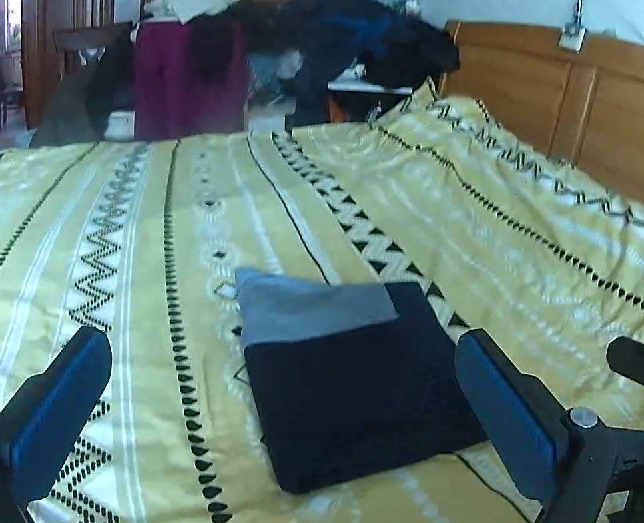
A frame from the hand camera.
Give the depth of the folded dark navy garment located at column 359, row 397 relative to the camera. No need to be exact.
511 millimetres
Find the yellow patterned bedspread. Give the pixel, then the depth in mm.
column 22, row 276, 618 millimetres
